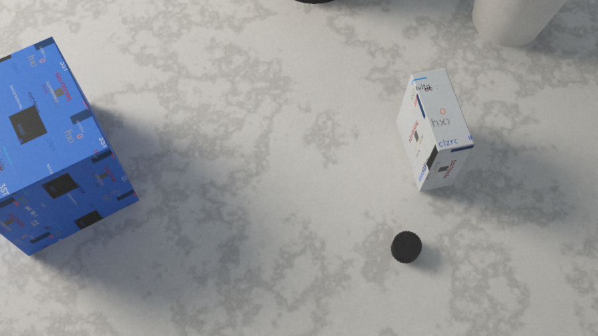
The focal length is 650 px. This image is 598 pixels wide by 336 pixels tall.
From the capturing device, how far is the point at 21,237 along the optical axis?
18.46 inches

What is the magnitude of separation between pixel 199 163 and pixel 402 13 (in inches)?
9.29

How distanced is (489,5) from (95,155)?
0.347 m

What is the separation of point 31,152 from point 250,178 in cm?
17.1

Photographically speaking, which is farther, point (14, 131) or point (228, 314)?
point (228, 314)

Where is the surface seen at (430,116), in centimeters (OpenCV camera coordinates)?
(9.6, -3.8, 47.0)

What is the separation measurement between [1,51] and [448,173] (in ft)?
1.326

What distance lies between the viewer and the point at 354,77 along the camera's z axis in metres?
0.572

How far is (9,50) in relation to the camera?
22.76 inches

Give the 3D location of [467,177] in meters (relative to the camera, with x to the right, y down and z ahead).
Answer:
(0.139, 0.008, 0.533)

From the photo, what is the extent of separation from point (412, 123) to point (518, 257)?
13.4 cm

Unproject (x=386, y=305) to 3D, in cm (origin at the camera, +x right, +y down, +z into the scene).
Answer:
(6.6, 10.4, 48.8)

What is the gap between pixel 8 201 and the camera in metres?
0.422

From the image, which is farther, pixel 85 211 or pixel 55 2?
pixel 55 2

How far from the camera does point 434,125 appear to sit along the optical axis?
0.467 metres

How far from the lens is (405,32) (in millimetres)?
593

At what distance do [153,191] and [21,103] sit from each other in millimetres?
125

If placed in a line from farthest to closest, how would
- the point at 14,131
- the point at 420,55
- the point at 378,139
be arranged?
the point at 420,55 > the point at 378,139 > the point at 14,131

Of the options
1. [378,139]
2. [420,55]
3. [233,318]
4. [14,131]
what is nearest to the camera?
[14,131]

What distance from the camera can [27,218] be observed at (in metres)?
0.452

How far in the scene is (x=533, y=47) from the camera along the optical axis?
23.15 inches

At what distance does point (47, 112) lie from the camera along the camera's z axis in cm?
44.3

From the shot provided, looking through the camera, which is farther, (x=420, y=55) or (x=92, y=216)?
(x=420, y=55)
